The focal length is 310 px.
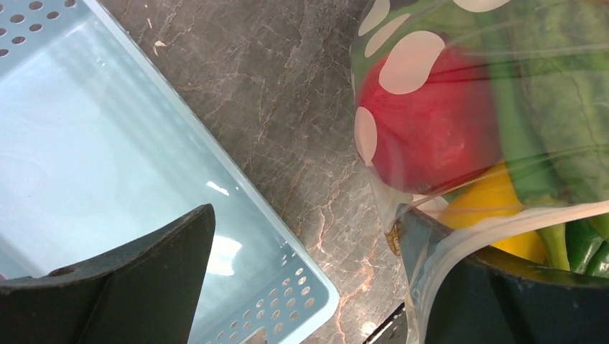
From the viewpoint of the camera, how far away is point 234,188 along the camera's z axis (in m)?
0.275

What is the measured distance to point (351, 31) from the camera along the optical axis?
0.274 m

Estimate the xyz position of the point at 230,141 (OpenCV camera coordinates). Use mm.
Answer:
(-69, -27, 271)

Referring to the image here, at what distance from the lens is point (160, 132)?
259mm

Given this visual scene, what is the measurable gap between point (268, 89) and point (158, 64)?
3.64 inches

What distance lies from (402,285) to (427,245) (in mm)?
230

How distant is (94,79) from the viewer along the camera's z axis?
246 millimetres

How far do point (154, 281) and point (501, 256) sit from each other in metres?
0.098

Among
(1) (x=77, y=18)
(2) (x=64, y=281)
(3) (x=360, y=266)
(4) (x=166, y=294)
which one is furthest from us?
(3) (x=360, y=266)

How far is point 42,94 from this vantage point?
9.55 inches

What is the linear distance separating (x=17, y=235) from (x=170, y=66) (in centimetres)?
18.8

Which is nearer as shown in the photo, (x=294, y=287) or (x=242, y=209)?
(x=294, y=287)

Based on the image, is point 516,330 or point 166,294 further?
point 166,294

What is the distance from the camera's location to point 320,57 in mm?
274

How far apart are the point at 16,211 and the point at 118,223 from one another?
77 mm

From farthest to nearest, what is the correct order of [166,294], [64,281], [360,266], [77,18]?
[360,266] > [77,18] > [166,294] > [64,281]

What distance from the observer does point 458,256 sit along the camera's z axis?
0.291 feet

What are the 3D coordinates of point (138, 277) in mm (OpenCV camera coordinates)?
(-45, 28, 82)

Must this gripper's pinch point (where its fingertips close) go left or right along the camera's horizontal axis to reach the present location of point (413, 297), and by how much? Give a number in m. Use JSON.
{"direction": "right", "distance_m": 0.044}

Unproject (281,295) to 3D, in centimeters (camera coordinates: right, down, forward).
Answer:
(-2.4, 10.2, 25.8)

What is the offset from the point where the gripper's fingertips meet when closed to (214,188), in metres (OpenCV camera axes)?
(-0.081, -0.005, 0.123)

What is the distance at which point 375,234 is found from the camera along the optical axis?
0.303m

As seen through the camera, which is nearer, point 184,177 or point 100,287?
point 100,287

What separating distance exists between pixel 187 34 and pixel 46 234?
0.671 ft

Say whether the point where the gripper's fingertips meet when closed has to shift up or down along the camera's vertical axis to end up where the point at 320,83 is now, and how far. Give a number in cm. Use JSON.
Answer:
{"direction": "up", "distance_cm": 9.8}

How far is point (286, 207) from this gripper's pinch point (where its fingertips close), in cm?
13.9

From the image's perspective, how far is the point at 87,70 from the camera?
0.245 metres
